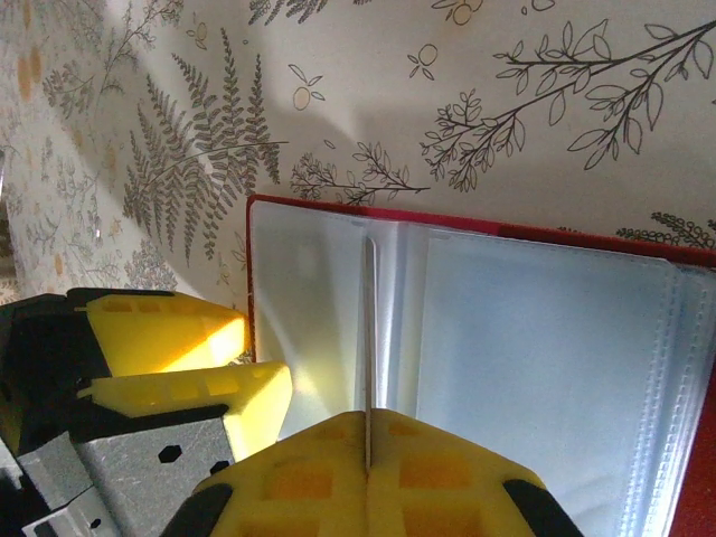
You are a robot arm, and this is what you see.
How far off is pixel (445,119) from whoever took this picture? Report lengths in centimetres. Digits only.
11.8

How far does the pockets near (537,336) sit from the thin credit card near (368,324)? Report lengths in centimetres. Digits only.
5.2

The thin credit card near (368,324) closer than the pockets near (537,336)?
no

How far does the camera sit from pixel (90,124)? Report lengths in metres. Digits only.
0.288

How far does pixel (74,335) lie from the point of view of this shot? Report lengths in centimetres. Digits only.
15.5

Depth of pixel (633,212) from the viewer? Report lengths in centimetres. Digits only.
9.2

